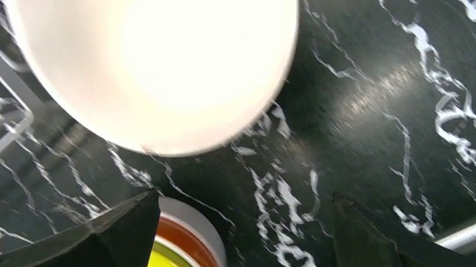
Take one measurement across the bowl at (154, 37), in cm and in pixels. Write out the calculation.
Physical span ≈ 11.0 cm
Edges: (25, 57), (291, 57)
Apparent span = 291 - 25 = 266 px
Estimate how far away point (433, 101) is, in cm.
23.7
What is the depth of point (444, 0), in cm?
21.6
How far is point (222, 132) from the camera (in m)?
0.151
